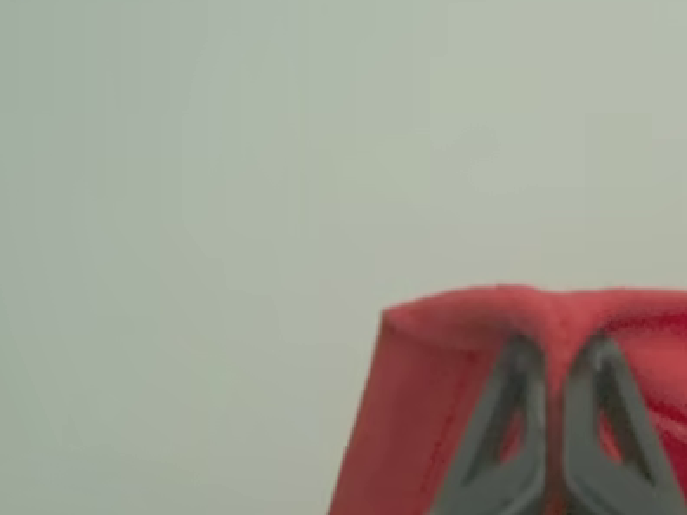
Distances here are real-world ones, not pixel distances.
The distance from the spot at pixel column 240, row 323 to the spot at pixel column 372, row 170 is 3.6 in.
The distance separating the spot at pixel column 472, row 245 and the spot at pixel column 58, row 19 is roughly 7.8 in.
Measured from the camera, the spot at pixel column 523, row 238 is 16.4 in away.
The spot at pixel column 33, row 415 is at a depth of 15.0 in.
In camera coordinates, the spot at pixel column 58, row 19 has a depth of 14.6 in.
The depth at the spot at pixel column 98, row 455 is 15.2 in.
